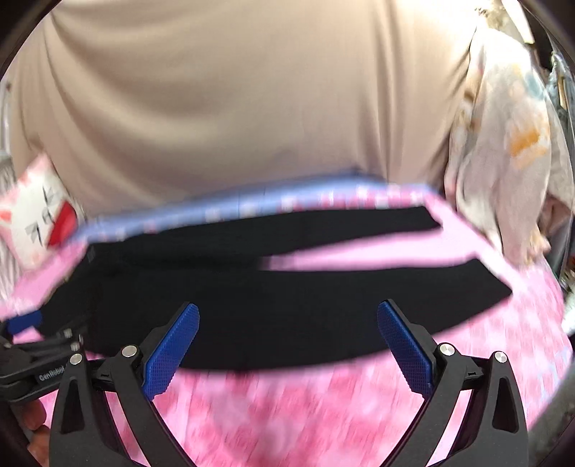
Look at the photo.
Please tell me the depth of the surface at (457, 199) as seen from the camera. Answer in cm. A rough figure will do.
43 centimetres
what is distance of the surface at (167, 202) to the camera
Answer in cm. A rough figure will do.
57 centimetres
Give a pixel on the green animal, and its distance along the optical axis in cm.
no green animal visible
